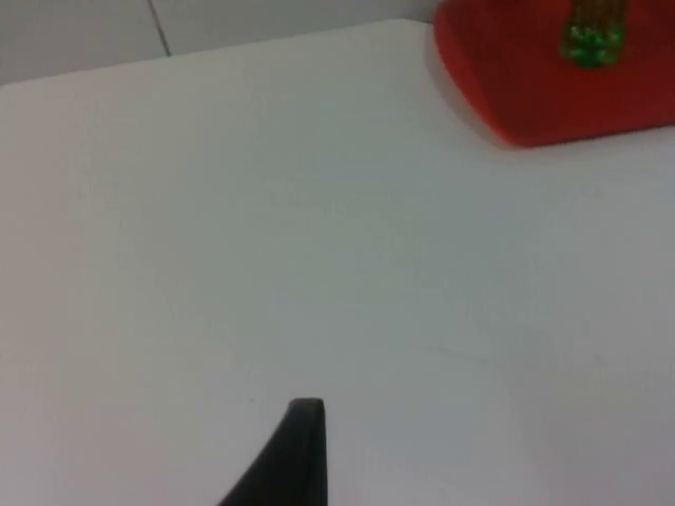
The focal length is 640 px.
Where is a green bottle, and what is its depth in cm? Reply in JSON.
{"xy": [594, 36], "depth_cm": 63.4}
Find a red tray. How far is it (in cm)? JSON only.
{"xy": [498, 44], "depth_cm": 69.7}
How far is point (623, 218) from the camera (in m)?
0.532
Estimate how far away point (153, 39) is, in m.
0.714
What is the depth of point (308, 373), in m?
0.460
